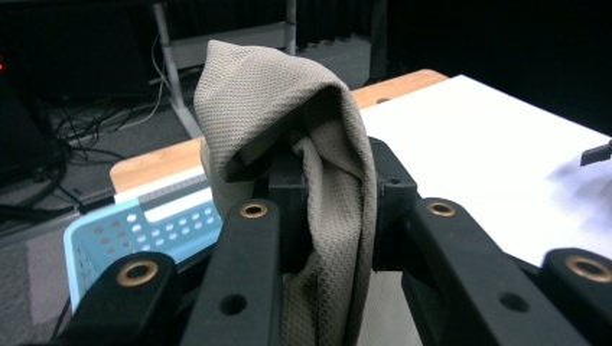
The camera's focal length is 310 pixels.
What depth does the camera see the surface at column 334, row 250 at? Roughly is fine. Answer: 8 cm
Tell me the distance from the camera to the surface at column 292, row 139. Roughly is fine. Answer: 10 cm
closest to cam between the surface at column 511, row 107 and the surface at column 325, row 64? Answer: the surface at column 511, row 107
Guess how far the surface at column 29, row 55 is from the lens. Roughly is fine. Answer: 147 cm
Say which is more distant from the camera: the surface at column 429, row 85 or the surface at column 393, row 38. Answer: the surface at column 393, row 38
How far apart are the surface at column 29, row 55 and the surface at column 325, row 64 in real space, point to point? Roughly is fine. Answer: 171 cm
